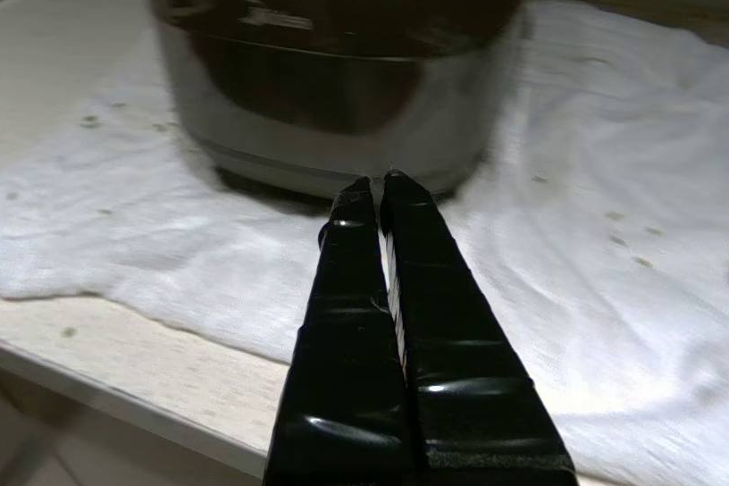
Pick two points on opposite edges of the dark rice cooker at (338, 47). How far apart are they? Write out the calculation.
True size ≈ 21.4 cm
Endpoints: (161, 47), (499, 47)
Size in the image = 499 − 161 = 338 px
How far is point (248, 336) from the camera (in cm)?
36.8
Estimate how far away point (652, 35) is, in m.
0.60
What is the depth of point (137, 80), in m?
0.61
